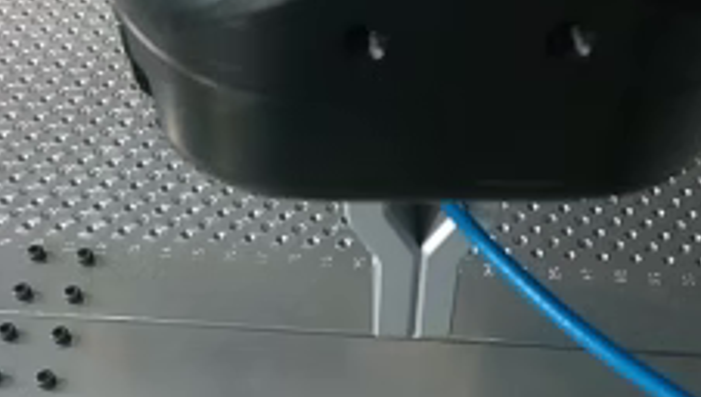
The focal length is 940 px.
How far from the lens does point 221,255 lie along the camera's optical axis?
57.8 centimetres

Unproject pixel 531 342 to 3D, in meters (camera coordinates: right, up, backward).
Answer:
(0.104, -0.083, -0.537)

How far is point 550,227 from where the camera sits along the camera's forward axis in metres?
0.60

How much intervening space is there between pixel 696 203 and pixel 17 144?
45.3 cm

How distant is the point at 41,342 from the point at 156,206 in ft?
0.39

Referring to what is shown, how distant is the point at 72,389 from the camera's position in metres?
0.51

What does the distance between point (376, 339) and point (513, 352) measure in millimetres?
78

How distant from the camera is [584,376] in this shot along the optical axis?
1.709ft

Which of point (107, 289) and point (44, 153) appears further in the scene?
point (44, 153)

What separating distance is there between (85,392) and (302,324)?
0.13 m

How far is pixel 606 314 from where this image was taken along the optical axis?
1.811ft

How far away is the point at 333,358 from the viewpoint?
52.6cm

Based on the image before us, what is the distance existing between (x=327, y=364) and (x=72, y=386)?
14.0 centimetres

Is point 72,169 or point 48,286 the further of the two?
point 72,169

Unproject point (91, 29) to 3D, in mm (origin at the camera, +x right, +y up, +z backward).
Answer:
(-198, 129, -735)

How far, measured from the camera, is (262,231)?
0.59 m

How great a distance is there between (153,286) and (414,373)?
165mm

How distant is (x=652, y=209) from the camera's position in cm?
61.4

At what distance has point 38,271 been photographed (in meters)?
0.57

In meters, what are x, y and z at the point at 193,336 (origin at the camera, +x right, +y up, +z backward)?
(-0.090, -0.079, -0.534)
